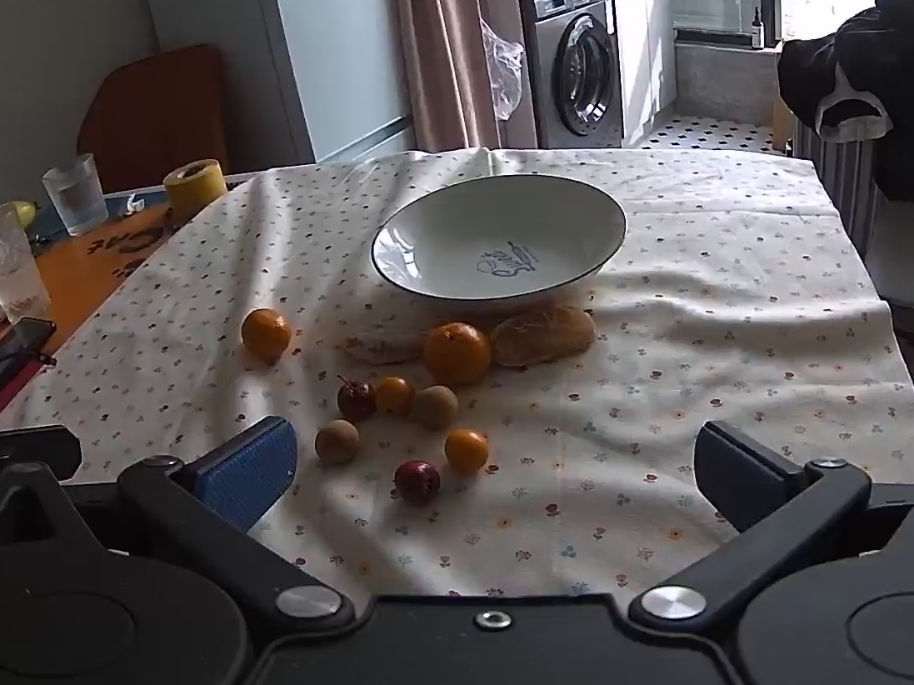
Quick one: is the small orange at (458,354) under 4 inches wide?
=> Yes
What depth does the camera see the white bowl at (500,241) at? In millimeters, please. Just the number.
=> 552
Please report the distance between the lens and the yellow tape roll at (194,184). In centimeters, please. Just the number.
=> 72.0
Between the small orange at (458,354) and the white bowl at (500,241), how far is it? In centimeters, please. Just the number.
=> 18.0
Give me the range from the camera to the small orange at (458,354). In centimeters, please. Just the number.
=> 39.3
